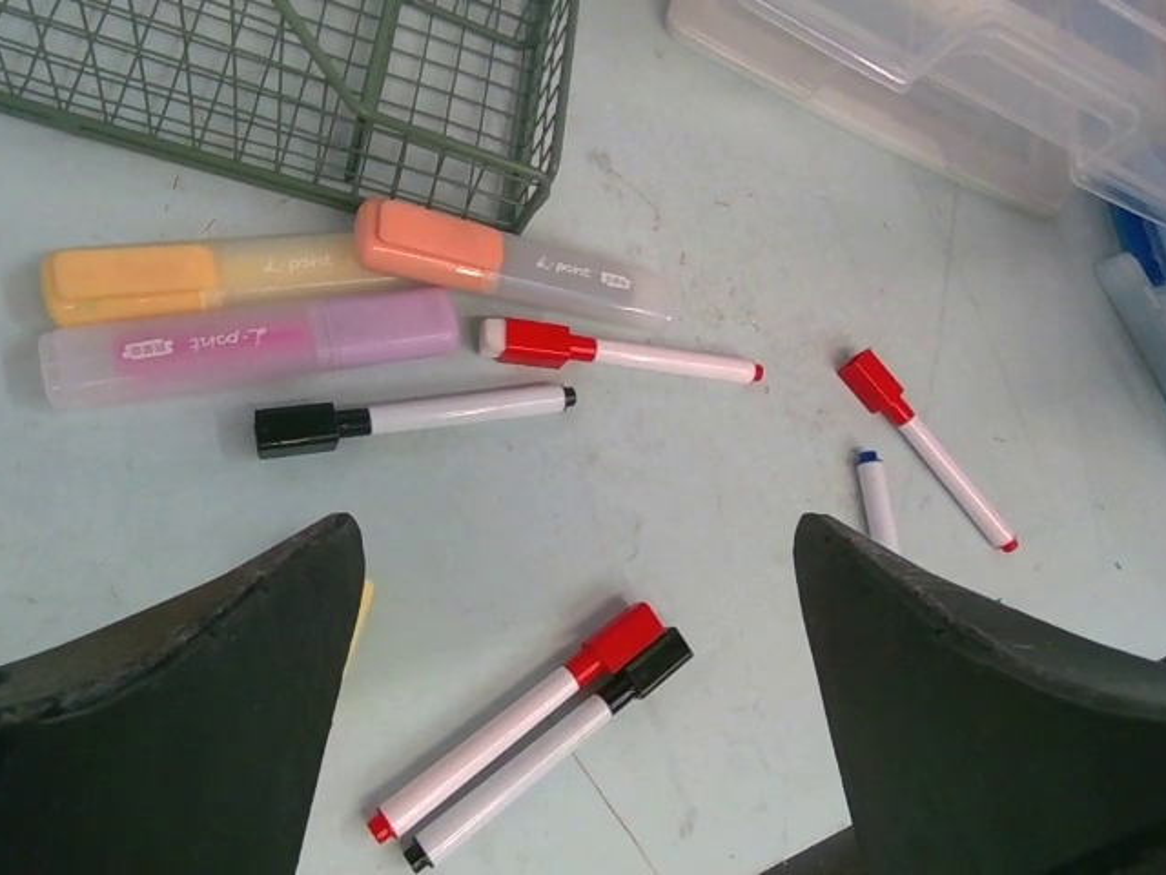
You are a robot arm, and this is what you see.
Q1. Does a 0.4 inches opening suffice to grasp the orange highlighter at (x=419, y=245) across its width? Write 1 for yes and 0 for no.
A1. 0

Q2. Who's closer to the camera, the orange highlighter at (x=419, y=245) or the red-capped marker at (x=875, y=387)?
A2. The orange highlighter.

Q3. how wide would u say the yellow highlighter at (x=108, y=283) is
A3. 0.8 inches.

